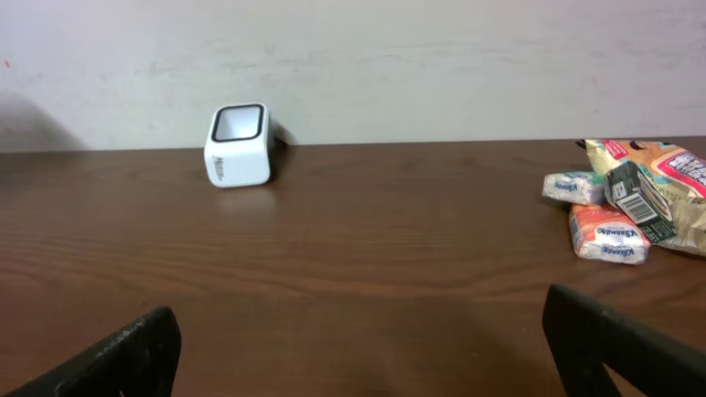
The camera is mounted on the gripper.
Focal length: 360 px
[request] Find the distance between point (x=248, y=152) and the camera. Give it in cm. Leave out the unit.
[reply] 49.0
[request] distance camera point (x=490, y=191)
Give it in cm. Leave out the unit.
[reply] 46.1
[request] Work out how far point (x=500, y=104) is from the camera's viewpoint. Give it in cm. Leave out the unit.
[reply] 55.8
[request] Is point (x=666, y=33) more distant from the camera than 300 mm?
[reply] Yes.
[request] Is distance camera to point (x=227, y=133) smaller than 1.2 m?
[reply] Yes.
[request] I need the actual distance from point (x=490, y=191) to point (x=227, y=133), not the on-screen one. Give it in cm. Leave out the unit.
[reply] 37.2
